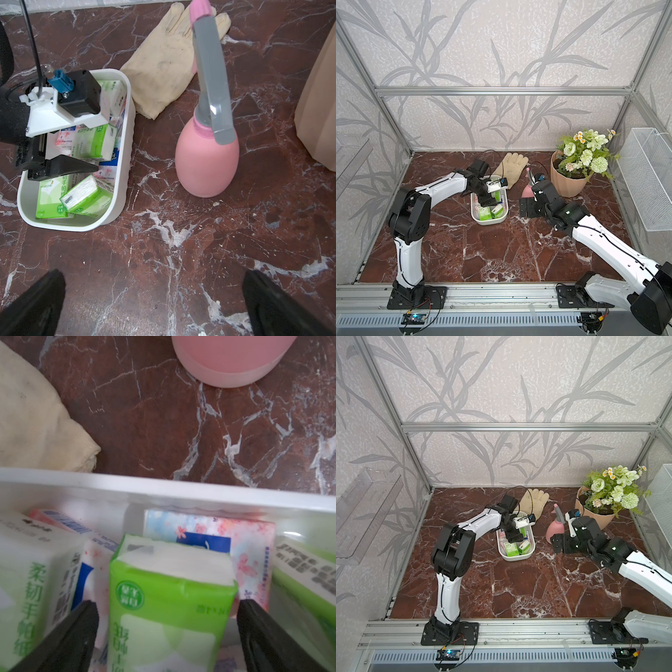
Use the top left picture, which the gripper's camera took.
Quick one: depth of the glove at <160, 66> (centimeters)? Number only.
37
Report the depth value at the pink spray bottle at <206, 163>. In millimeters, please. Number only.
201
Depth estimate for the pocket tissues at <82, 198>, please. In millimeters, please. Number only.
239
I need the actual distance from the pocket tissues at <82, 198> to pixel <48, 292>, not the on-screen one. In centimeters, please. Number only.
17
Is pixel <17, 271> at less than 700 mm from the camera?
Yes
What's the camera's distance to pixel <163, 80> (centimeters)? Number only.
36
